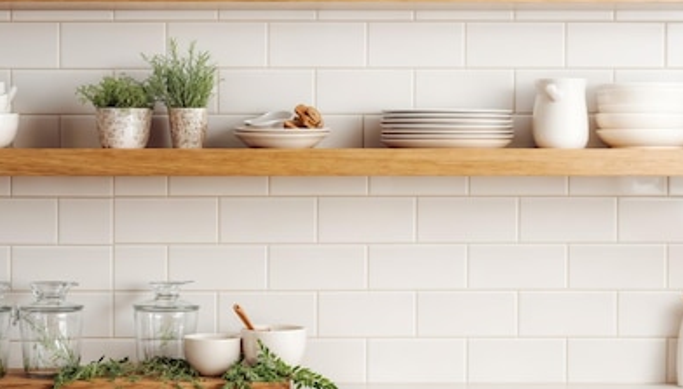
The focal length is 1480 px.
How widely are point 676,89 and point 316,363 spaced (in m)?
1.11

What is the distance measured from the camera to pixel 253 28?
12.1 feet

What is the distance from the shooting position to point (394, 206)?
3.70 m

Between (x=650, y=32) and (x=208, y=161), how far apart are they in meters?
1.16

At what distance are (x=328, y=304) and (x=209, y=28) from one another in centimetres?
75

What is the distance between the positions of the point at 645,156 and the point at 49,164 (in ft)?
4.50

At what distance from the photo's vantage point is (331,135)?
3694 millimetres

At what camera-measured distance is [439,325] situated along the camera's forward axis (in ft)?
12.1

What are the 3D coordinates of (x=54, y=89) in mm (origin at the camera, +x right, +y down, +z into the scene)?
(-717, -262, 3703)

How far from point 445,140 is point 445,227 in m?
0.33

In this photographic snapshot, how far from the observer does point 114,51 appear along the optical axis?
3695 mm

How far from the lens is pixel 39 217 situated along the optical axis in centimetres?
372

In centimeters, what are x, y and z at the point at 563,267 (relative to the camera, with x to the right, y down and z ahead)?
(56, 18, 370)

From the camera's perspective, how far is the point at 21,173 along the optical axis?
135 inches

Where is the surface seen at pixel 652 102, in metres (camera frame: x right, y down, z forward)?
(0.73, -0.22, 3.47)

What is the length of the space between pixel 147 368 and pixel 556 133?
1.12m

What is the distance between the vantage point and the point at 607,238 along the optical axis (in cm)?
369

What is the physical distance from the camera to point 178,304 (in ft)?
11.9
